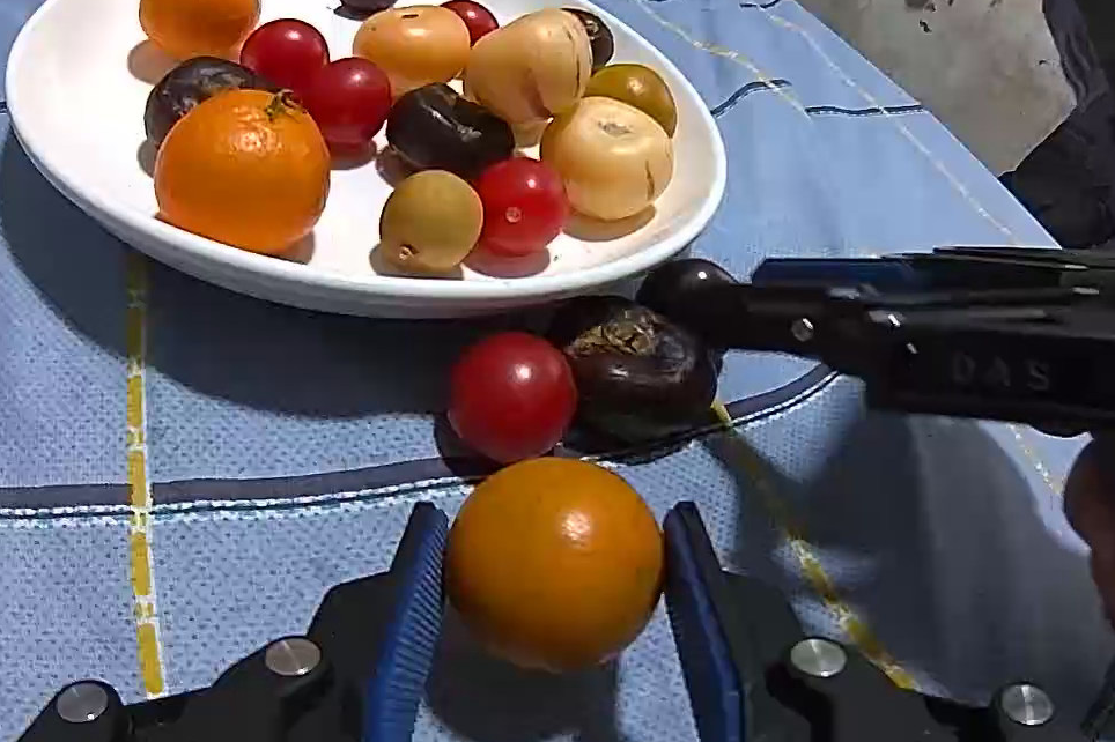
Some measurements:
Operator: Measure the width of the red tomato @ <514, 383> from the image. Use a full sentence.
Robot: The real width of the red tomato @ <514, 383> is roughly 28 millimetres.
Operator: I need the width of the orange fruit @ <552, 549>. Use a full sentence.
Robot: The estimated width of the orange fruit @ <552, 549> is 35 millimetres.
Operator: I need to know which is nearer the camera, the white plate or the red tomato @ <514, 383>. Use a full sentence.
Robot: Of the two, the white plate and the red tomato @ <514, 383>, the one nearest the camera is the red tomato.
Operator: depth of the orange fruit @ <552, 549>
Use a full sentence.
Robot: The z-distance from the camera to the orange fruit @ <552, 549> is 106 millimetres.
